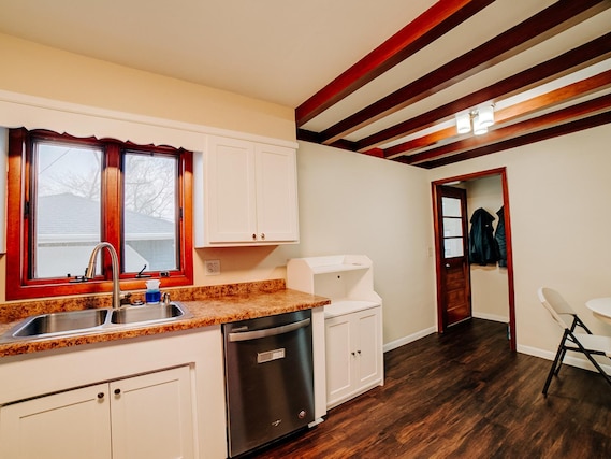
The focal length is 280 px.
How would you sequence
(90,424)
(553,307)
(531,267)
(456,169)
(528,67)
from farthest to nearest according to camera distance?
1. (456,169)
2. (531,267)
3. (553,307)
4. (528,67)
5. (90,424)

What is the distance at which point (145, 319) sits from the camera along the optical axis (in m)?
1.87

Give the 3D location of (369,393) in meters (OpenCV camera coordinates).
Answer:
(0.56, 1.43, 2.46)

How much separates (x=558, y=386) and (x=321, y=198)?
2.70 m

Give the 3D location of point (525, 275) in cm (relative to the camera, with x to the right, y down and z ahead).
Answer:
(249, 52, 329)

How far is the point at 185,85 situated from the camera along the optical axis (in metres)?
2.04

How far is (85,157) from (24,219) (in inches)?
21.2

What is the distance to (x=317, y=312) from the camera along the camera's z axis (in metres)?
2.05

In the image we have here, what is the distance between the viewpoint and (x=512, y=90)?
2106 millimetres

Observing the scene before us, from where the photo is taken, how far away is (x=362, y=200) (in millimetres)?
3321

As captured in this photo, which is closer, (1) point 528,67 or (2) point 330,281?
(1) point 528,67

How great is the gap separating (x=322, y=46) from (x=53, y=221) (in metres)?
2.08

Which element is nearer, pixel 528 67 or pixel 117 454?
pixel 117 454

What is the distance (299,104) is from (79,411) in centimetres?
254

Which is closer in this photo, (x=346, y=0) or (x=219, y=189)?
(x=346, y=0)

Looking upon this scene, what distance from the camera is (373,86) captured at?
214cm

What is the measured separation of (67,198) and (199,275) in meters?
1.02

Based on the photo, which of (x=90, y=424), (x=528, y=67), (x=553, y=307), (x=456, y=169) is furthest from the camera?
(x=456, y=169)

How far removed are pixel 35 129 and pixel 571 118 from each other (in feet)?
13.8

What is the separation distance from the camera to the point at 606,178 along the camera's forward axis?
9.15 ft

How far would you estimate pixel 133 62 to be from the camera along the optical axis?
1.80m

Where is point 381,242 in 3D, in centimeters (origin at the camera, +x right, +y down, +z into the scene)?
(93, 16, 348)

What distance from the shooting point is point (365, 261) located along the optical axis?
2.84 metres
